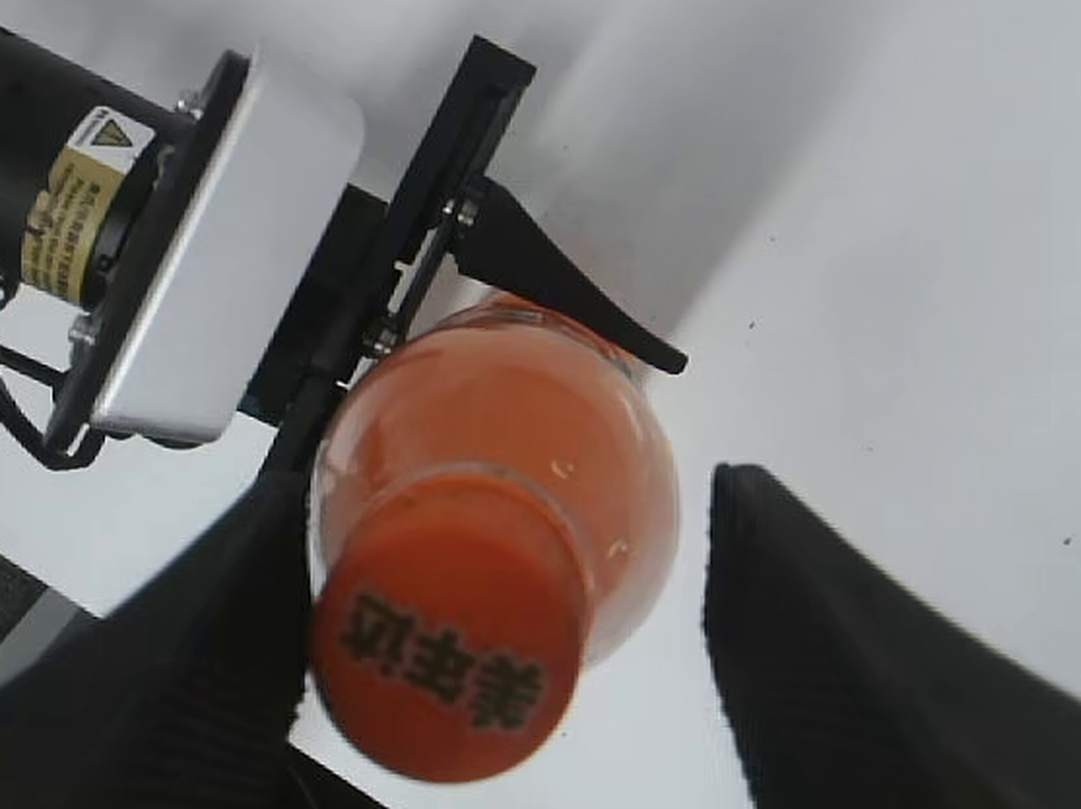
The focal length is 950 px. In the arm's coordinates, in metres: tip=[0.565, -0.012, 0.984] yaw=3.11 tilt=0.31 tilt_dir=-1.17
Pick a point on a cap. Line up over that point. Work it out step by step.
Cap: at (449, 652)
Where the gripper would land: (511, 544)
Gap right in the picture ≈ -0.004 m
Gap up in the picture ≈ -0.004 m
Picture right, in the arm's axes = (cos(yaw), sin(yaw)) = (cos(3.11), sin(3.11)) = (-1.000, 0.032)
Picture up, in the arm's axes = (-sin(yaw), cos(yaw)) = (-0.032, -1.000)
Move = gap right · picture right + gap up · picture up = -0.004 · (-1.000, 0.032) + (-0.004) · (-0.032, -1.000) = (0.004, 0.004) m
New position = tip + move = (0.565, -0.012) + (0.004, 0.004) = (0.569, -0.008) m
Distance to move = √(0.004² + 0.004²) = 0.006 m
Lined up before moving (within 0.02 m)? 0.006 < 0.02, so yes
